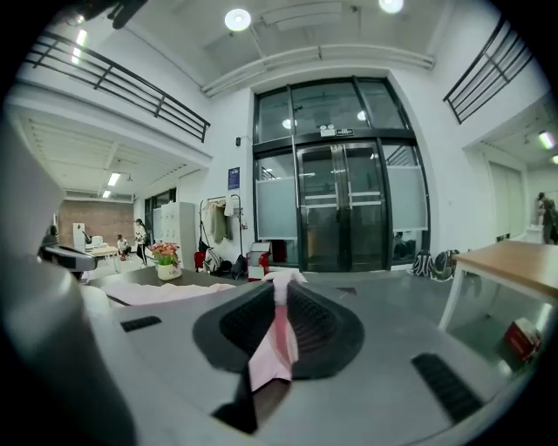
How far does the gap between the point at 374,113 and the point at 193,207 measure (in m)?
4.639

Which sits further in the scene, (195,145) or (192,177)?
(192,177)

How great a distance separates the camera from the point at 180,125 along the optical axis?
6.798ft

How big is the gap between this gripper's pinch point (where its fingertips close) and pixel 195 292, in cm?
50.5

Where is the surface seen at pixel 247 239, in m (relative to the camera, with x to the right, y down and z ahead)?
(-0.639, 0.393, 2.425)

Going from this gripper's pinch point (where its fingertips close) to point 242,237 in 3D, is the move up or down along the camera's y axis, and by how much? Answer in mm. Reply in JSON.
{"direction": "down", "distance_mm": 287}

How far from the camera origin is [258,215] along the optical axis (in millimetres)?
2740

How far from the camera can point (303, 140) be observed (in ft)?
7.634

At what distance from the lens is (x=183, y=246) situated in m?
2.543

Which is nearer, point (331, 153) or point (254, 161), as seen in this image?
point (331, 153)

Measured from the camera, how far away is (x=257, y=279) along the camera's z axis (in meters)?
2.005

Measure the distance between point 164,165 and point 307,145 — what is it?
3615 mm

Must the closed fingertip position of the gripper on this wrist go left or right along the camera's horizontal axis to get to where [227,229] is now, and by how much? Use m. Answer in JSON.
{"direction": "left", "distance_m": 1.016}

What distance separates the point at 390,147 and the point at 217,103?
438.4 centimetres

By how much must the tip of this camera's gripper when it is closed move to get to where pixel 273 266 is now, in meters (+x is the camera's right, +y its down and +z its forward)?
(-0.148, 0.920, 2.474)

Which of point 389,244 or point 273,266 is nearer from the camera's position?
point 389,244

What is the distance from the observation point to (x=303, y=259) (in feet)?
7.840

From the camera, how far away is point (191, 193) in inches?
115.53

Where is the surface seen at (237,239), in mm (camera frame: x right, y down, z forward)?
(-848, 406, 2484)

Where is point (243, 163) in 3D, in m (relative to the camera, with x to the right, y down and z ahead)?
(-0.743, -1.099, 2.458)

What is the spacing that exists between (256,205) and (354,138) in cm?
234.7

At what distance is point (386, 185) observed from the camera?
191.8cm

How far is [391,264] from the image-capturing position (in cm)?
189.8

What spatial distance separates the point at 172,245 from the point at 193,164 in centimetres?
265.1

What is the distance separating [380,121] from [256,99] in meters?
3.018
